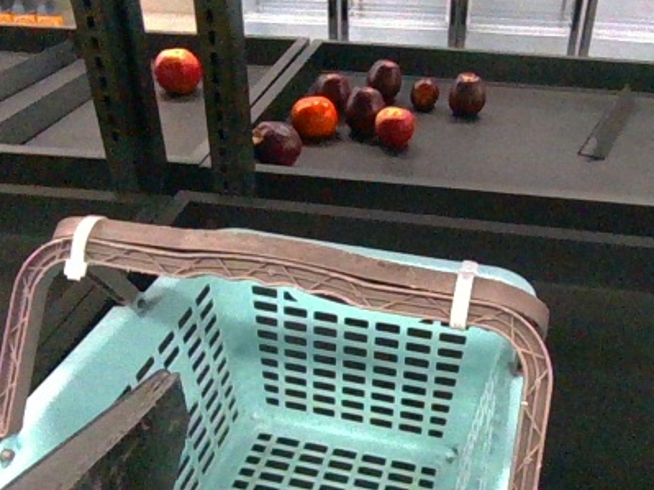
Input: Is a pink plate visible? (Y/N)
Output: N
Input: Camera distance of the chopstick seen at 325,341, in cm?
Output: Chopstick not found
